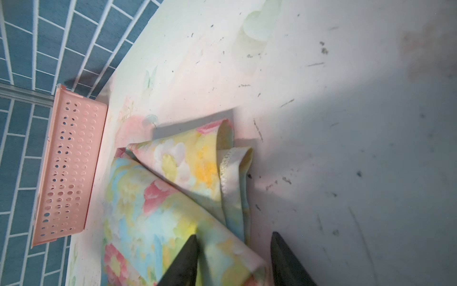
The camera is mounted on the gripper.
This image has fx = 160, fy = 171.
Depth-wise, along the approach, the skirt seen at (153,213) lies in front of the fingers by 2.0 cm.
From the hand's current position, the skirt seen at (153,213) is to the left.
